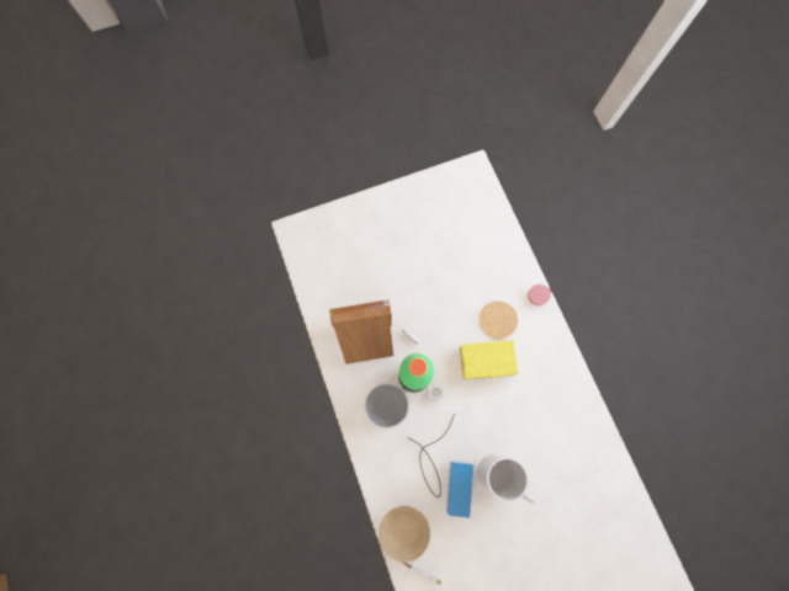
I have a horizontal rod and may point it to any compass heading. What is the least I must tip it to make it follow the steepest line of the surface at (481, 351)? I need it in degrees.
0°
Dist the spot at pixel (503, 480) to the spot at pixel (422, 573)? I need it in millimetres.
237 mm
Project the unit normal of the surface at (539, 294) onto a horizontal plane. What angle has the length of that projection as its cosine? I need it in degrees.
89°
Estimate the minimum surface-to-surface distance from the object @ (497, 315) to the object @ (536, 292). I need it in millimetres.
40 mm
